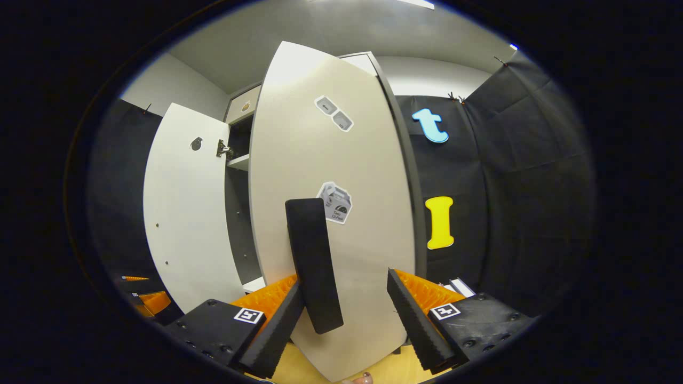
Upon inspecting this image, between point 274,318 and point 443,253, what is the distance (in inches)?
38.61

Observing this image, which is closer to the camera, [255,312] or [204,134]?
[255,312]

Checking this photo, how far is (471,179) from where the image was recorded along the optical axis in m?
0.804

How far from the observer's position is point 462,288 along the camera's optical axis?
1.213 ft

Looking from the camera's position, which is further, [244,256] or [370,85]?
[244,256]

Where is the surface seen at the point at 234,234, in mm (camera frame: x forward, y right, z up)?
(429, -327, -133)

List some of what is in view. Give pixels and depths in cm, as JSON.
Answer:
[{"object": "black handle", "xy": [314, 264], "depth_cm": 11.9}]

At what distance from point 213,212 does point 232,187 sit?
12.5 cm

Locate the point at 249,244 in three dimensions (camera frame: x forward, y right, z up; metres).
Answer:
(0.487, -0.308, -0.180)

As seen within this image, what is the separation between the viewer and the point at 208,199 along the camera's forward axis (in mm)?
353

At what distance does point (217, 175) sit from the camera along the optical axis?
39.1 cm

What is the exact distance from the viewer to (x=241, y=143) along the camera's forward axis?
49.5cm

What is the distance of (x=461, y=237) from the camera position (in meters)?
0.786

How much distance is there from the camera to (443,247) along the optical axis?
0.786m

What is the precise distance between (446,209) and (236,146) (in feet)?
3.333

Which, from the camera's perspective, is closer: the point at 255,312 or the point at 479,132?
the point at 255,312

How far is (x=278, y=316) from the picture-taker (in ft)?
0.231

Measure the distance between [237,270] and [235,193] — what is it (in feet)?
0.905
